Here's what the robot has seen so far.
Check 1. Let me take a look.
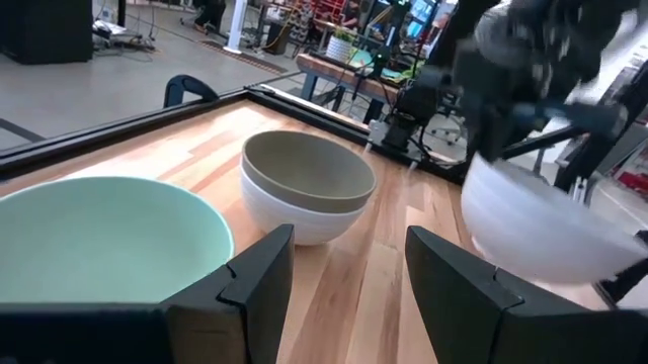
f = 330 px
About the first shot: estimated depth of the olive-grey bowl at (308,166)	44 centimeters
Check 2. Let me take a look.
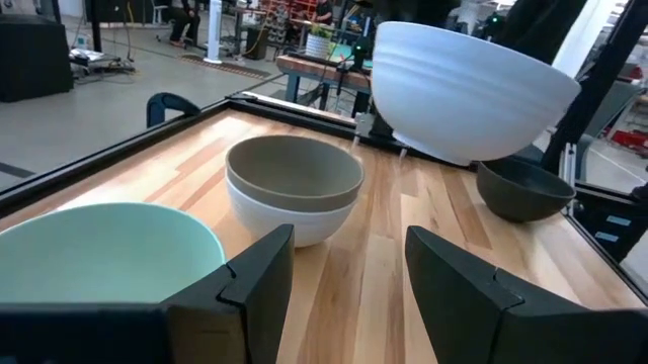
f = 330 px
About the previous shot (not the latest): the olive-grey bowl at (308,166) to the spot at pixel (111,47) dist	429 centimeters
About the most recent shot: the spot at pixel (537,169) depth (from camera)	60 centimeters
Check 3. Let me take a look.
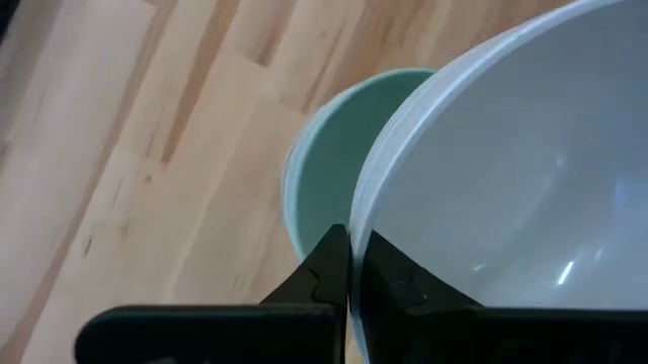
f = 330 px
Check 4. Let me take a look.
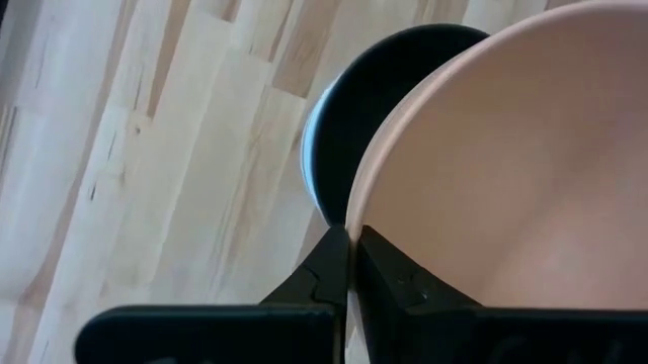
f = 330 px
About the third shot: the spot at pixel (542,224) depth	14 centimeters
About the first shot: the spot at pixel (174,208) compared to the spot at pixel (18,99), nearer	the spot at pixel (174,208)
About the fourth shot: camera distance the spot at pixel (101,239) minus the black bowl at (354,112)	13 centimeters
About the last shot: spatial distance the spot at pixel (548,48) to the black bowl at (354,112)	10 centimeters
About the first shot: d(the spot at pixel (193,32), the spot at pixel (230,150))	547 centimeters
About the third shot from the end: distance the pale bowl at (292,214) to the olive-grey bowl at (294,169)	13 centimeters
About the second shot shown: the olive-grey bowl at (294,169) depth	43 centimeters
